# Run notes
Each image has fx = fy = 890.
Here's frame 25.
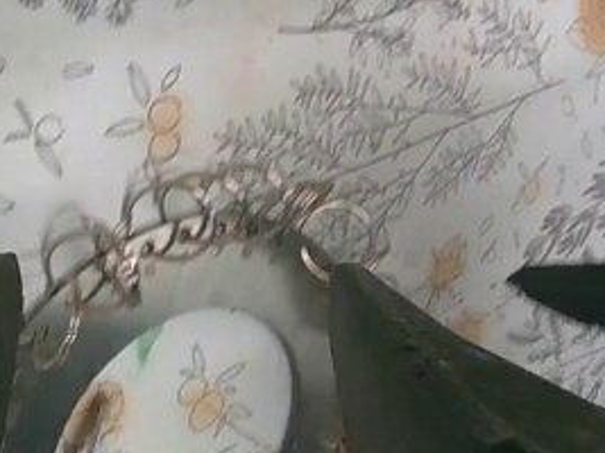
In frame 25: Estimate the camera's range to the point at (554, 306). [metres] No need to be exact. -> 0.27 m.
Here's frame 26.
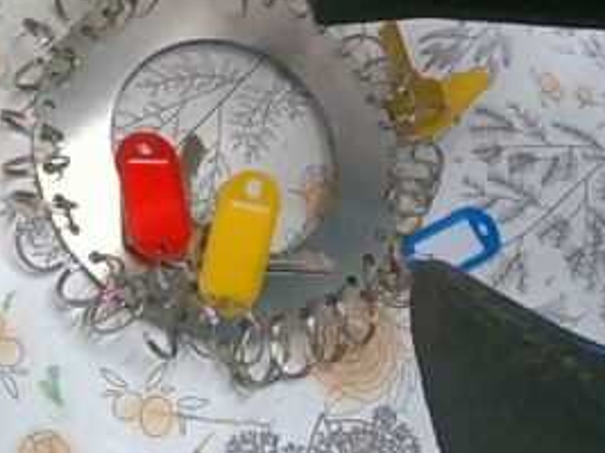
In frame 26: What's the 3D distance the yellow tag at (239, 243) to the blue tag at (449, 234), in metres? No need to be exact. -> 0.10 m.
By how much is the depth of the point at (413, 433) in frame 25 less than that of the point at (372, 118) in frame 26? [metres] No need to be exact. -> 0.25 m.
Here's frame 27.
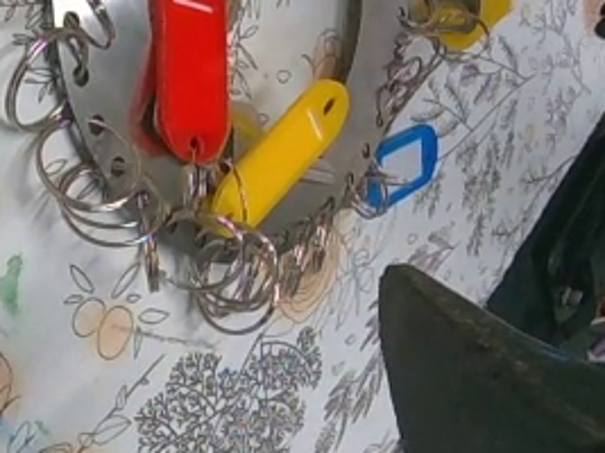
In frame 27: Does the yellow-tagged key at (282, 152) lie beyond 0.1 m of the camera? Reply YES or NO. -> YES.
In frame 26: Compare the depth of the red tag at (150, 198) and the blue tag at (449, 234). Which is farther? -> The blue tag.
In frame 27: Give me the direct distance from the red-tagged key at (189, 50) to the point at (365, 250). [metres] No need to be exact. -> 0.12 m.
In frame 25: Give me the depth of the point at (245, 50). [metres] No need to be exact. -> 0.23 m.
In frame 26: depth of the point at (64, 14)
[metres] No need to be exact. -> 0.31 m.
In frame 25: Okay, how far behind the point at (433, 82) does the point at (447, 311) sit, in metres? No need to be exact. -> 0.05 m.
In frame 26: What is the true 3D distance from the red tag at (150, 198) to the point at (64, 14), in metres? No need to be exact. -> 0.08 m.
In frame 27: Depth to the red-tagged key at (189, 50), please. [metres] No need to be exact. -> 0.20 m.
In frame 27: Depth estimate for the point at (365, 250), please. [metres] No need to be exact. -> 0.30 m.
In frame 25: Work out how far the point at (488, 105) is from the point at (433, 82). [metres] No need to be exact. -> 0.03 m.
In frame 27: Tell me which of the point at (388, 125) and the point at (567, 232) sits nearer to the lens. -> The point at (388, 125).
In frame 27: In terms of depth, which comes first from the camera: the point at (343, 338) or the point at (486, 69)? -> The point at (343, 338).
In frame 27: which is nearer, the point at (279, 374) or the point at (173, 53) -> The point at (173, 53).
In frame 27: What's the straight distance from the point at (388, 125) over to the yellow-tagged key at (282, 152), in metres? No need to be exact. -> 0.08 m.
